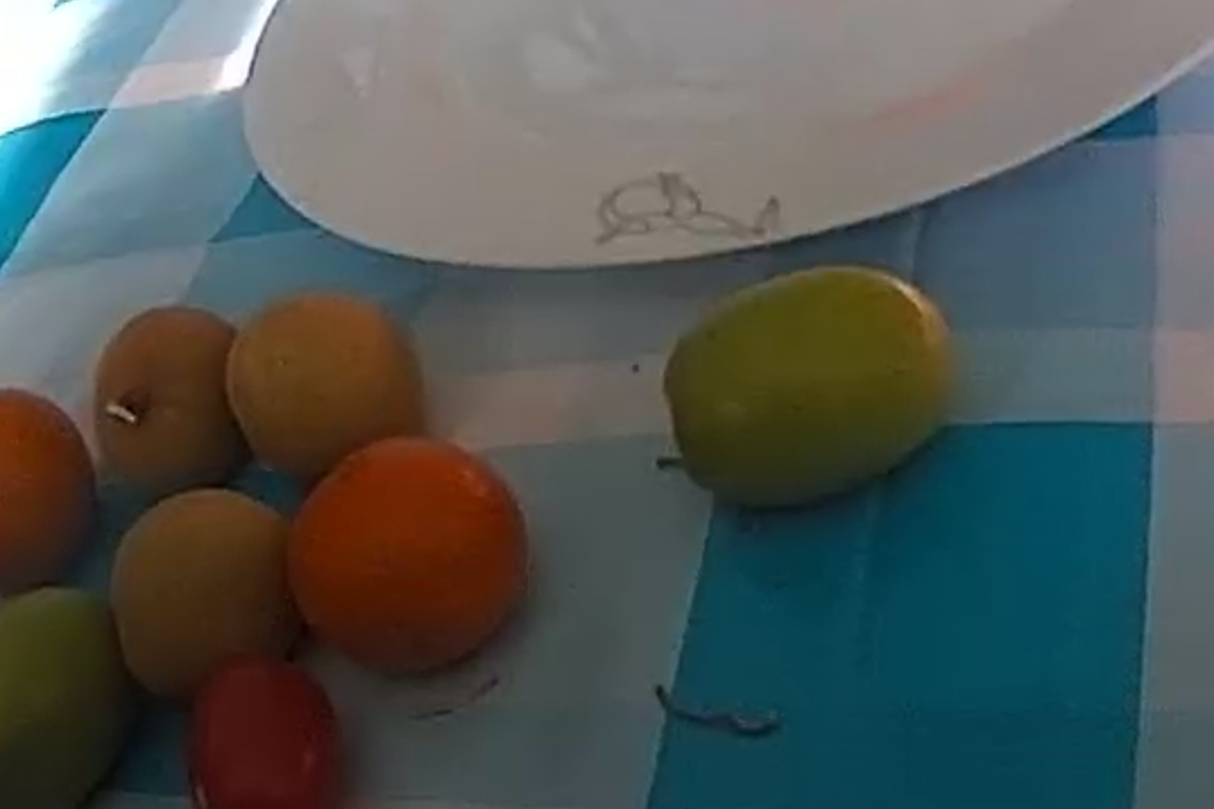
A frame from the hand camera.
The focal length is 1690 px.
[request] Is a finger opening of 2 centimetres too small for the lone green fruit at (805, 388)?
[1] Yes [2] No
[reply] 1
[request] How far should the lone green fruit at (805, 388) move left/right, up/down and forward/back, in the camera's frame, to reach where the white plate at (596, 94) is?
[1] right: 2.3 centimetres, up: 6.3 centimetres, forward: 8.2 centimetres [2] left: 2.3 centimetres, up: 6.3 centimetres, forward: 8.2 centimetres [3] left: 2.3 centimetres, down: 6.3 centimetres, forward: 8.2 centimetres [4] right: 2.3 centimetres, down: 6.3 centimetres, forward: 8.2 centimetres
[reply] 2
